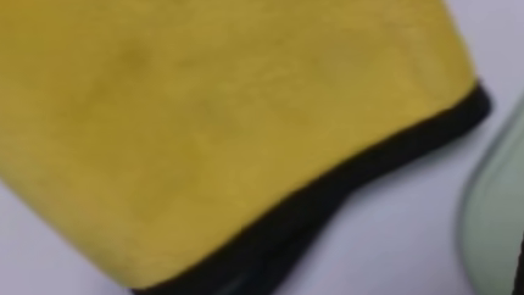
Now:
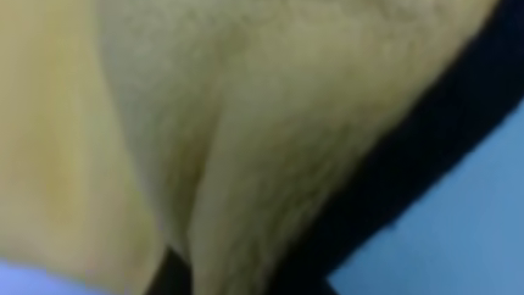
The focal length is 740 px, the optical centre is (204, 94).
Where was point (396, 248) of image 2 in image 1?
out of view
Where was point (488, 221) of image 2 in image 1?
out of view
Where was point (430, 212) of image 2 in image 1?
out of view
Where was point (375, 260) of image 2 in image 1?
out of view
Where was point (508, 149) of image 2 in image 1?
out of view
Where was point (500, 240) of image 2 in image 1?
out of view
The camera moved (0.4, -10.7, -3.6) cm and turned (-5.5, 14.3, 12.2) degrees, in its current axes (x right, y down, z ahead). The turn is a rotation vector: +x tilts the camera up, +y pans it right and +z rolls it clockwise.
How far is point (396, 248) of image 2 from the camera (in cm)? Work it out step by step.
Same point in image 1: out of view, so can't triangulate
Depth ~ 30.0 cm
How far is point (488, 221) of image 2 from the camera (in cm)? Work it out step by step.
Same point in image 1: out of view, so can't triangulate
Depth ~ 31.8 cm
